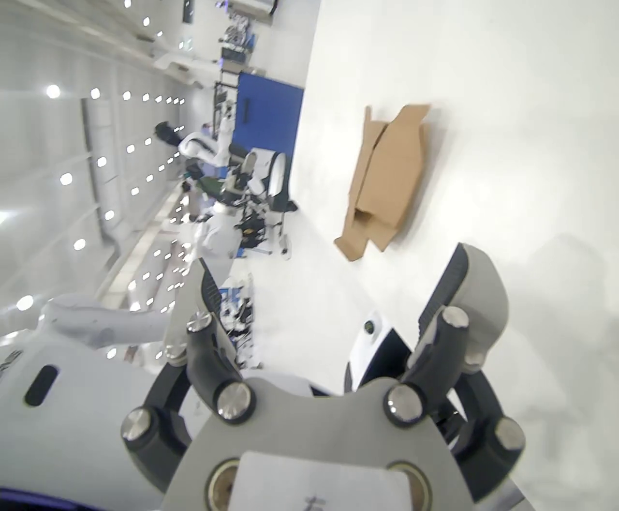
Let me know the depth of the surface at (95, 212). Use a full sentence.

From the lens, the surface at (95, 212) is about 5.05 metres away.

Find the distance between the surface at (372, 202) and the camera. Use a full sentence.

The z-distance from the camera to the surface at (372, 202) is 0.32 metres.

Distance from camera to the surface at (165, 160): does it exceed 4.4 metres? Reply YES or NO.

YES

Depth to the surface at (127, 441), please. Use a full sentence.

The surface at (127, 441) lies at roughly 0.06 metres from the camera.

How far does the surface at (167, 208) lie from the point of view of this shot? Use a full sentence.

The surface at (167, 208) has a depth from the camera of 6.25 metres.

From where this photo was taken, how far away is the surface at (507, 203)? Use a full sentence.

From the viewpoint of this photo, the surface at (507, 203) is 0.19 metres away.

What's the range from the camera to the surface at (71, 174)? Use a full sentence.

Seen from the camera, the surface at (71, 174) lies at a depth of 4.24 metres.

